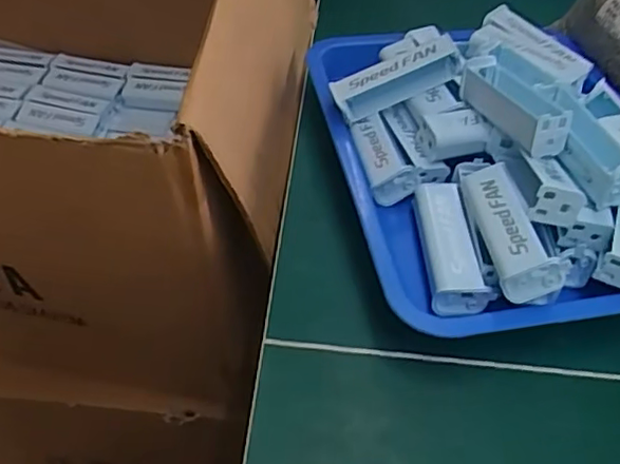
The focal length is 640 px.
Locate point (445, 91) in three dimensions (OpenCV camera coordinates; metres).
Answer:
(0.107, -0.112, 0.510)

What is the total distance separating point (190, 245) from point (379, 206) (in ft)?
0.491

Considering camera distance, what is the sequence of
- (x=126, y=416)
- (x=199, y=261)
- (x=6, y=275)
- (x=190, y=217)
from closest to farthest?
1. (x=190, y=217)
2. (x=199, y=261)
3. (x=6, y=275)
4. (x=126, y=416)

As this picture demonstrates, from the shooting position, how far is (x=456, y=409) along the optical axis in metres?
0.396

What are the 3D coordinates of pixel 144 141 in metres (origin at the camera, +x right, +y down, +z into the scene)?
(-0.094, -0.051, 0.363)

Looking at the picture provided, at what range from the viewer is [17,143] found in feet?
1.229

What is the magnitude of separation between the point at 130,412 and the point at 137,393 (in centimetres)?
2.3

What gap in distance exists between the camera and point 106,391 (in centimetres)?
70.8

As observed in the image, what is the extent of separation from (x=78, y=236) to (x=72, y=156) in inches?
3.52

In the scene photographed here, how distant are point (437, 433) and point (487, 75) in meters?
0.272

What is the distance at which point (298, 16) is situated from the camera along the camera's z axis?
626 millimetres

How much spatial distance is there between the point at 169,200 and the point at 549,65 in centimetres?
34.7

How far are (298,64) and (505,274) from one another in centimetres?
30.3

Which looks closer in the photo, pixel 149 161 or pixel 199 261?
pixel 149 161

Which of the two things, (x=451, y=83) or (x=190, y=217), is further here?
(x=451, y=83)

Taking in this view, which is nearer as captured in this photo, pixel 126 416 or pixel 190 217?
pixel 190 217

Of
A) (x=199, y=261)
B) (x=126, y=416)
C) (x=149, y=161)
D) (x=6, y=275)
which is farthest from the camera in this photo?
(x=126, y=416)

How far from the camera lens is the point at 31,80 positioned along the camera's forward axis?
815mm

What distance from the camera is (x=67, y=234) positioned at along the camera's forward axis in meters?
0.451

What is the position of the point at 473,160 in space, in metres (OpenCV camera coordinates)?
(0.125, -0.054, 0.490)

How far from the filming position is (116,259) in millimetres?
472

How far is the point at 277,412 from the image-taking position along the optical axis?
392mm

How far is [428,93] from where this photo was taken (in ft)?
1.681
